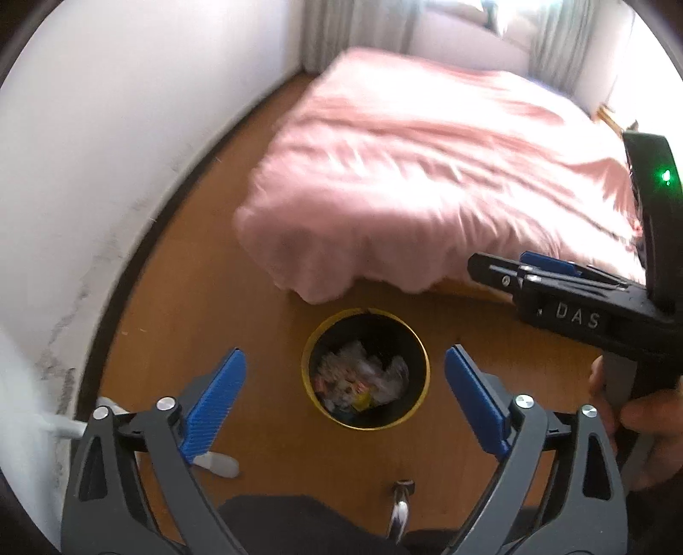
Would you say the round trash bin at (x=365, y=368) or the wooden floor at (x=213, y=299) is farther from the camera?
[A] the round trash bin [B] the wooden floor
B
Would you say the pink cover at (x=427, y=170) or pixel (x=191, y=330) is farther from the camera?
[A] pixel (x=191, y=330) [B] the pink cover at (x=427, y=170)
A
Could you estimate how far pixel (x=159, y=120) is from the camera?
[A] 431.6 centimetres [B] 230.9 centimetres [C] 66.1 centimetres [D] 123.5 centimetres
C
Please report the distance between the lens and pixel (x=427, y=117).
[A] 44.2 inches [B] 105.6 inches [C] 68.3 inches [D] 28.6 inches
D
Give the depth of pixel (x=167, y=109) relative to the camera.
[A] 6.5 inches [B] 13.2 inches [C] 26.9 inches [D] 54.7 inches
C
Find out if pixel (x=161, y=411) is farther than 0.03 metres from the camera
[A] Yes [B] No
A
